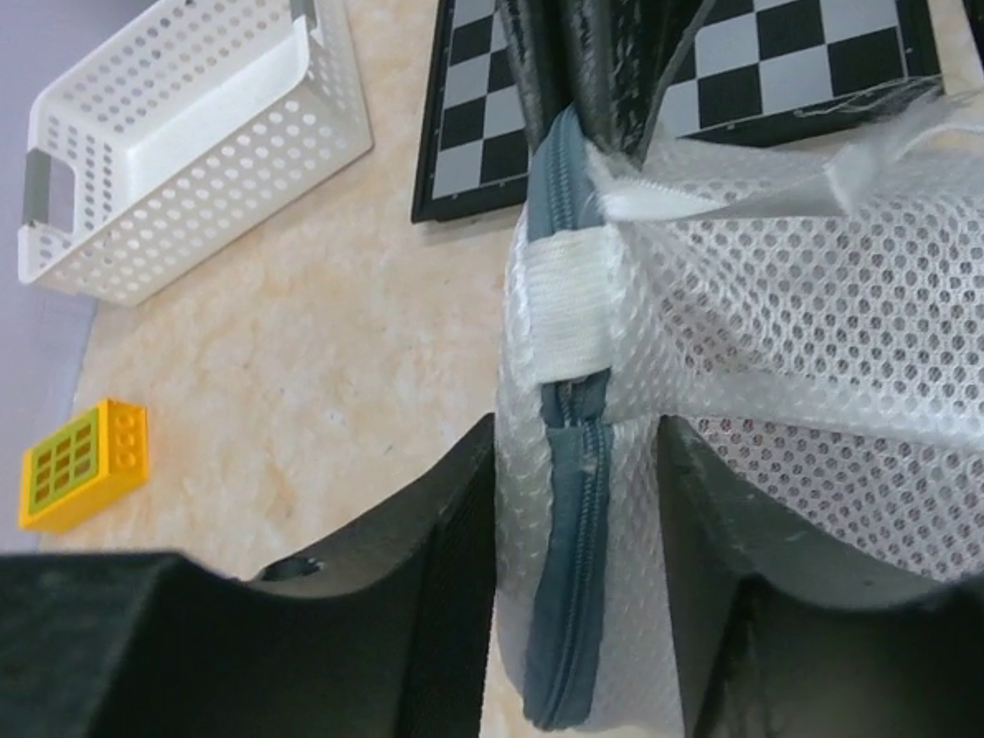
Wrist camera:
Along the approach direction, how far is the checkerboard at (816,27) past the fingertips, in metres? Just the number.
0.298
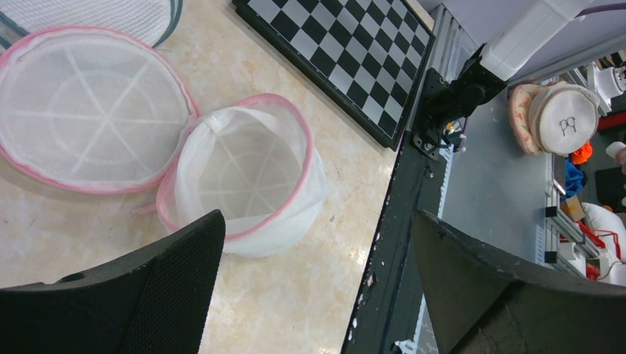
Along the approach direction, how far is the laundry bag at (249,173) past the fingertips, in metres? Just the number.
0.167
